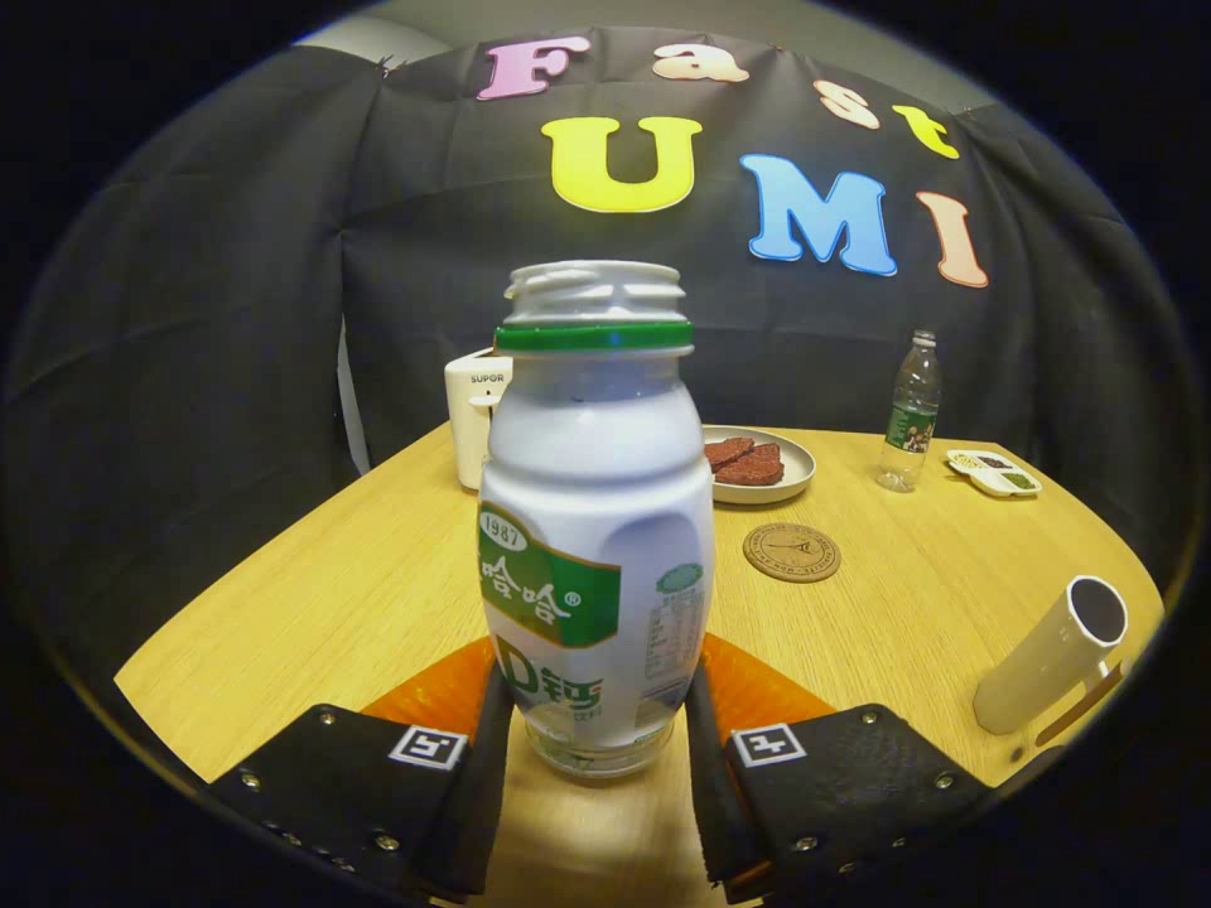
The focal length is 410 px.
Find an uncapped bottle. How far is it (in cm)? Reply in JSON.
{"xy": [594, 517], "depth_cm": 7.1}
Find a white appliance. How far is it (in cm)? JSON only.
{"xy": [474, 416], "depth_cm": 38.4}
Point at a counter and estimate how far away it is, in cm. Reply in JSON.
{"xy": [922, 605], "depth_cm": 23.4}
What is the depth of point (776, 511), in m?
0.40
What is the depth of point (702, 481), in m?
0.08
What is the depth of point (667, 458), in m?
0.07
